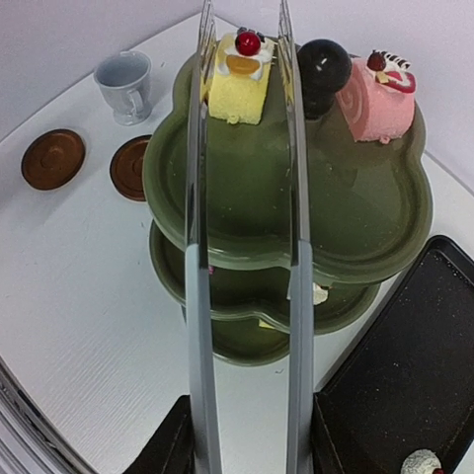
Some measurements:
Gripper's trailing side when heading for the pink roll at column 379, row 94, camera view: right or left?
left
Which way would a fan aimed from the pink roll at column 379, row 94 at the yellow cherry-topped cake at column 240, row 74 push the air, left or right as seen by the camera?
left
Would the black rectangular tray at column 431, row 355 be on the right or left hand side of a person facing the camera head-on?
left
